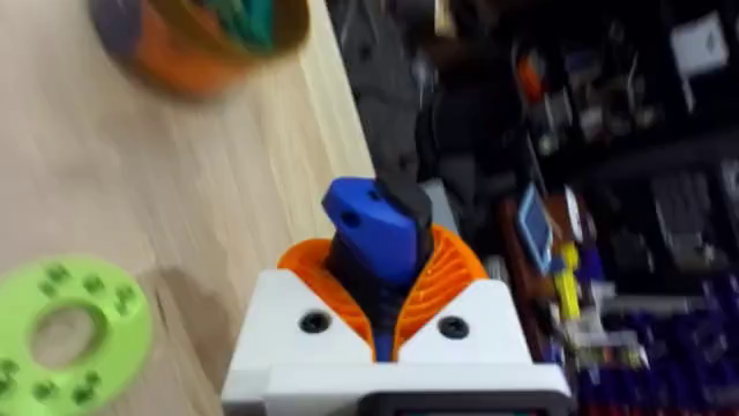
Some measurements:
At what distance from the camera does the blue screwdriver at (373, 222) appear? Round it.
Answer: 16 centimetres
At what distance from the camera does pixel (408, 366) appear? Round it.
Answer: 11 centimetres
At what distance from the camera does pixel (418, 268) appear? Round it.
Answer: 17 centimetres
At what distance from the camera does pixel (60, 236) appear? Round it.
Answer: 26 centimetres
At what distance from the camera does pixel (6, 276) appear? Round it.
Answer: 23 centimetres
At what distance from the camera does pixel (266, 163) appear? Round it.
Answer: 41 centimetres
